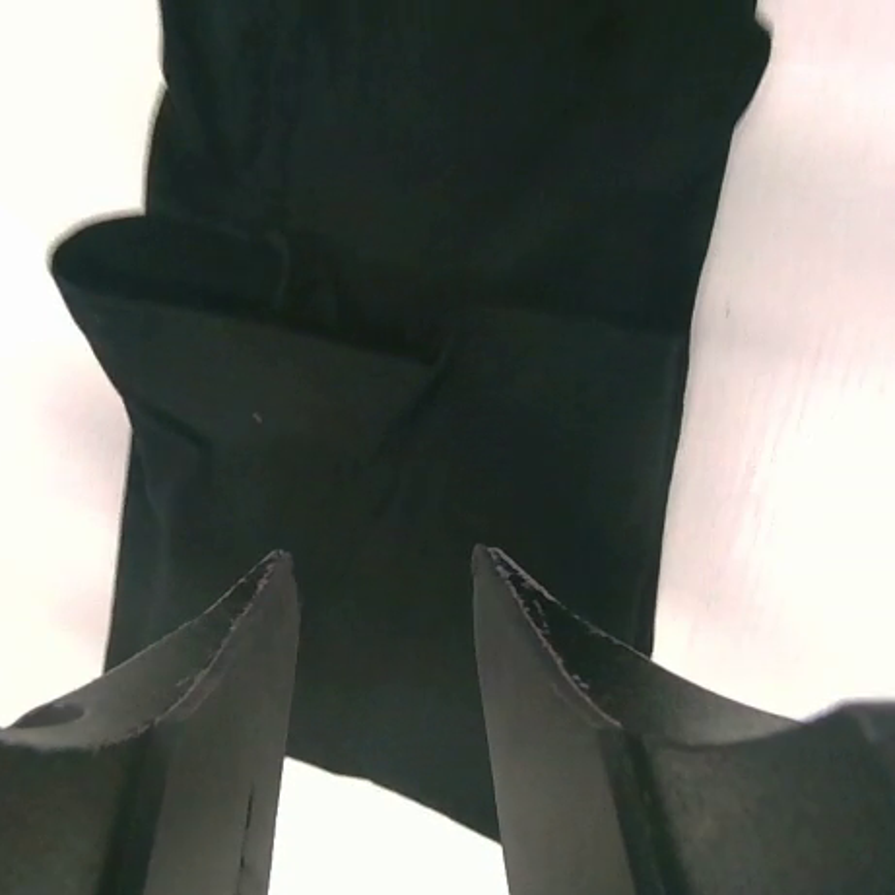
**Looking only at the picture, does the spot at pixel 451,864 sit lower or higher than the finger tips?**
lower

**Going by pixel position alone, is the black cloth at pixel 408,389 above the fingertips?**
yes

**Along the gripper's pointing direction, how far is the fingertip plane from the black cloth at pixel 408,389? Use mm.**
126

